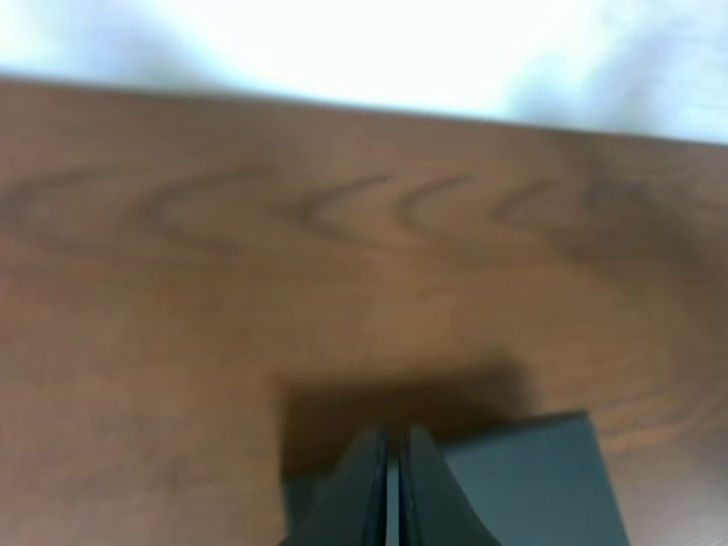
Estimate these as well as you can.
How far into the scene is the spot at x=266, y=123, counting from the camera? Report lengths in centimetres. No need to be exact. 41 cm from the camera.
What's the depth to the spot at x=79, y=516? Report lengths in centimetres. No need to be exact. Somewhere near 29 cm.
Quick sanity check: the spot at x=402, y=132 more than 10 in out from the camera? yes
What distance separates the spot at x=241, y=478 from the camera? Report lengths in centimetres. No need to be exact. It's about 32 cm away.
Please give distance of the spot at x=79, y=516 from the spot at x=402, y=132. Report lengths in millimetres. Best guess: 382 mm.
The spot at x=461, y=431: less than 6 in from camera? no
